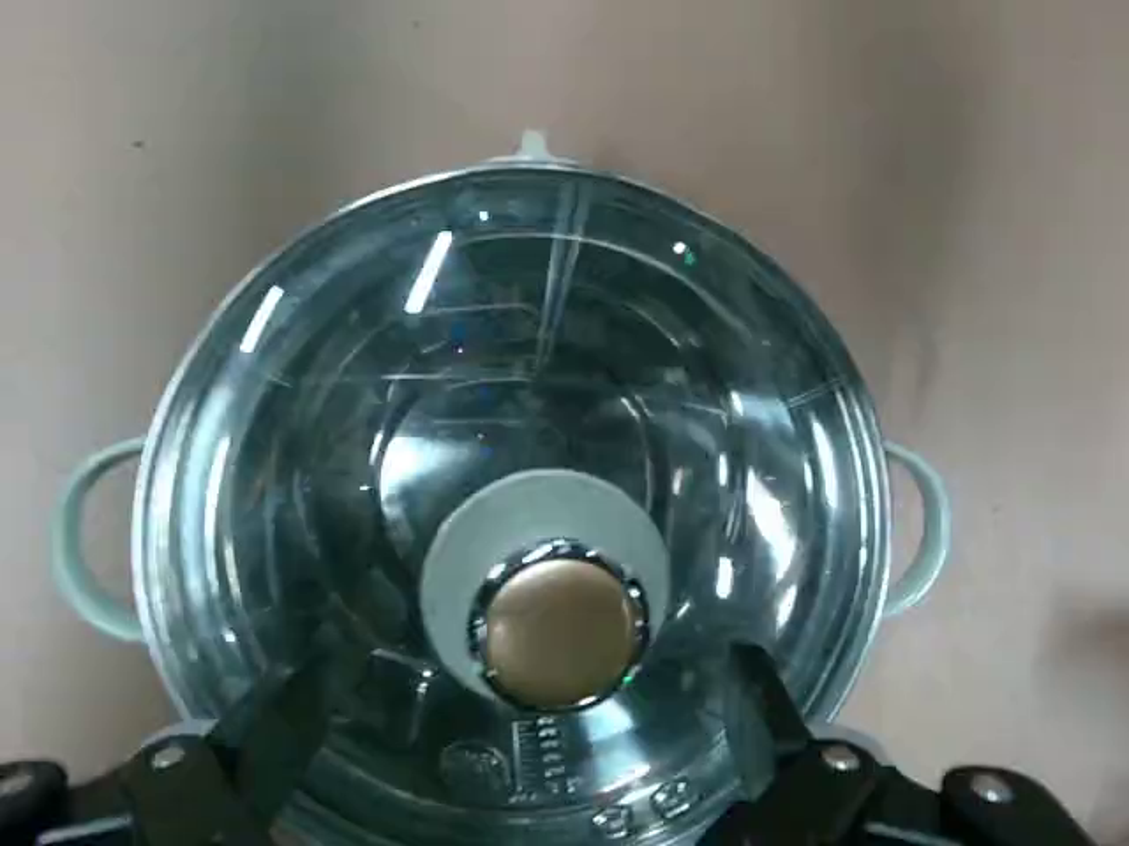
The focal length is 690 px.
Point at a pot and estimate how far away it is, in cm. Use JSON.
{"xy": [523, 432], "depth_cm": 22.8}
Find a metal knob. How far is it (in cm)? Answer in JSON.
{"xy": [558, 624], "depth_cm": 16.2}
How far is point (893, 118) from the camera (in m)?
0.351
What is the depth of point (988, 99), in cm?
35.6
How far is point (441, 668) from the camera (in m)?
0.224
